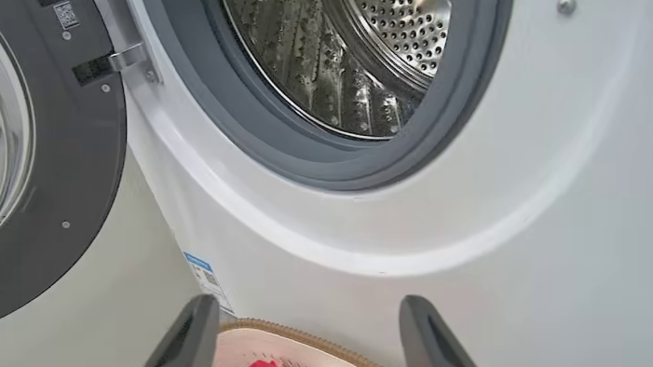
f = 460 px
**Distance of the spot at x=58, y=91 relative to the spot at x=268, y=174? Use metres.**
About 0.226 metres.

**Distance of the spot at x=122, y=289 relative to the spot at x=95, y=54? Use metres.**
About 0.531 metres.

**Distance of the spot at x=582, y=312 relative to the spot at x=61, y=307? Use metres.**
About 0.879 metres.

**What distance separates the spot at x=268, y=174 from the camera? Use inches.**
About 18.6 inches.

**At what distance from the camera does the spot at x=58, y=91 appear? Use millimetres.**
About 444 millimetres.

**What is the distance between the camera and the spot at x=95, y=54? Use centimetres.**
About 46.0 centimetres.

